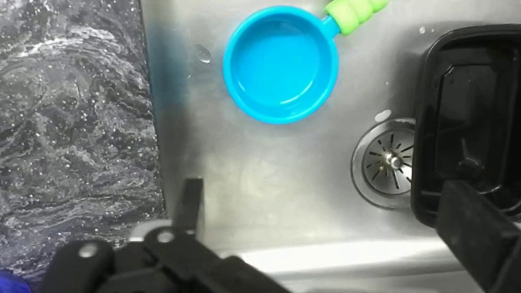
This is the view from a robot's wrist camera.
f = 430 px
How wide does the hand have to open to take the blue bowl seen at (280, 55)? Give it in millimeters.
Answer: 119
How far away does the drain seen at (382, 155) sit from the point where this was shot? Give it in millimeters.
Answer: 523
